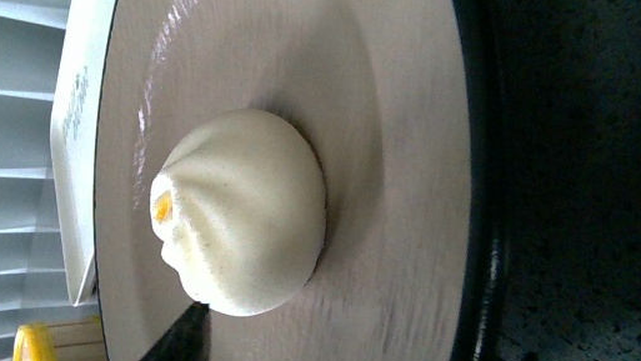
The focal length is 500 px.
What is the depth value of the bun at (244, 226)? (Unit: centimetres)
Roughly 12.1 cm.
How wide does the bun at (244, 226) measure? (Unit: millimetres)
Roughly 45 mm.
